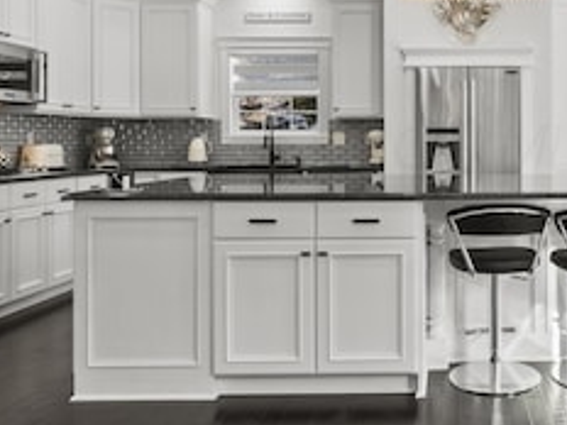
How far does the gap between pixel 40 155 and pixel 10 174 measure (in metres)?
0.48

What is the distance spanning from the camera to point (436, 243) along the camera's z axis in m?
3.57

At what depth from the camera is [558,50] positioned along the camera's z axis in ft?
20.0

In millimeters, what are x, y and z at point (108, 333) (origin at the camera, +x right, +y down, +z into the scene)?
(-727, 523, 3552)

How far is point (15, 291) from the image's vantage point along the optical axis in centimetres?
532

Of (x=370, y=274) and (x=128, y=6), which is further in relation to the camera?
(x=128, y=6)

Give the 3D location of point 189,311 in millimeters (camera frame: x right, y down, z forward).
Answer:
(-378, 429, 3453)

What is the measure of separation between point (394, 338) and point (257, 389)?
0.67 metres

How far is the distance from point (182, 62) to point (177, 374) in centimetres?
390

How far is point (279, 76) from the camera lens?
699cm

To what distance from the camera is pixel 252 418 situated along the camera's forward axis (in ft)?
10.5

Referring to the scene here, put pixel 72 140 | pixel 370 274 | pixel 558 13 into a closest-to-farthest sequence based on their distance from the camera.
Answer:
pixel 370 274 < pixel 558 13 < pixel 72 140

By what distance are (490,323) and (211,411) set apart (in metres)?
1.38

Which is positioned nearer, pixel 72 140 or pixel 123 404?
pixel 123 404

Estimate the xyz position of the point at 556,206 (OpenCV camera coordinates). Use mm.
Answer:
(1396, -23, 3477)

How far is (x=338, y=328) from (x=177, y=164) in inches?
162

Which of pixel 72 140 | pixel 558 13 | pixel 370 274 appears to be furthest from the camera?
pixel 72 140

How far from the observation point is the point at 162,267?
136 inches

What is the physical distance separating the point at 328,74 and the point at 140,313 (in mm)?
3791

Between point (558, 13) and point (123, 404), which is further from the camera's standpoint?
point (558, 13)

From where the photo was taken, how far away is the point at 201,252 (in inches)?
134

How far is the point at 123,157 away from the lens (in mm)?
7331

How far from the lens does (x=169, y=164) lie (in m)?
7.20
